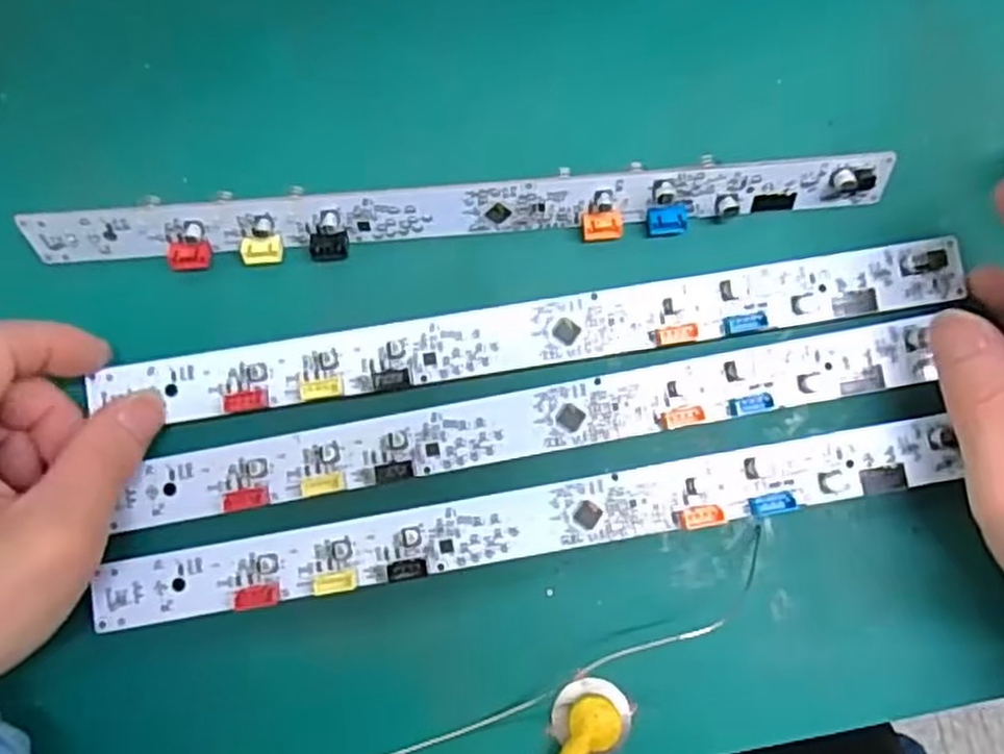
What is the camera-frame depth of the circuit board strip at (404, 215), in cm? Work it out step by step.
Edges: (27, 237), (892, 176)
Real size parallel to the image plane ≈ 28.9 cm
Size in the image = sqrt((892 - 27)^2 + (237 - 176)^2) = 867 px
Focal length ≈ 800 px
Depth = focal length * real size / size in the image = 800 * 28.9 / 867 = 26.7 cm
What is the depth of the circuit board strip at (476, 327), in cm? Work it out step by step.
Edges: (88, 405), (964, 266)
Real size parallel to the image plane ≈ 29.3 cm
Size in the image = sqrt((964 - 88)^2 + (405 - 266)^2) = 887 px
Depth = focal length * real size / size in the image = 800 * 29.3 / 887 = 26.4 cm
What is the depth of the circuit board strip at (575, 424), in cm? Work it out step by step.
Edges: (126, 497), (925, 351)
Real size parallel to the image plane ≈ 26.4 cm
Size in the image = sqrt((925 - 126)^2 + (497 - 351)^2) = 812 px
Depth = focal length * real size / size in the image = 800 * 26.4 / 812 = 26.0 cm
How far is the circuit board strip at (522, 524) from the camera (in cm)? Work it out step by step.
Edges: (91, 598), (959, 449)
Real size parallel to the image plane ≈ 28.1 cm
Size in the image = sqrt((959 - 91)^2 + (598 - 449)^2) = 881 px
Depth = focal length * real size / size in the image = 800 * 28.1 / 881 = 25.5 cm
